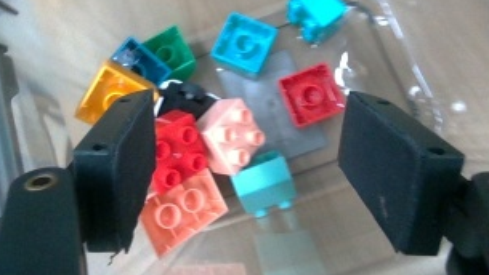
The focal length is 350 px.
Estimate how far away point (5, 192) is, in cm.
13.3
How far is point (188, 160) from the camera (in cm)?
17.9
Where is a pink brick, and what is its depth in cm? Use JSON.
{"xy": [231, 135], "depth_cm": 19.0}
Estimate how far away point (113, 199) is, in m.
0.070
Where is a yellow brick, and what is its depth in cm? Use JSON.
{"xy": [106, 91], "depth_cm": 18.1}
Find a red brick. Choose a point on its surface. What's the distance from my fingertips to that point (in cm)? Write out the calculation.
Where the fingertips would meet: pixel (241, 120), depth ≈ 11.2 cm
Red brick: pixel (310, 95), depth ≈ 21.4 cm
Forward = object depth - fingertip depth = 21.4 - 11.2 = 10.2 cm
Right of the fingertips ≈ 5.0 cm
Down from the fingertips ≈ -1.0 cm
Total distance = √(forward² + right² + down²) = √(10.2² + 5.0² + (-1.0)²) = 11.4 cm
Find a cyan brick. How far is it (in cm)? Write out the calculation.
Position in the image: (244, 45)
Edge pixels: (220, 33), (269, 55)
Apparent size = √((269 - 220)² + (55 - 33)²) = 54 px
Real size ≈ 3.4 cm
Distance from the camera = focal length × real size / apparent size = 350 × 3.4 / 54 = 22.0 cm
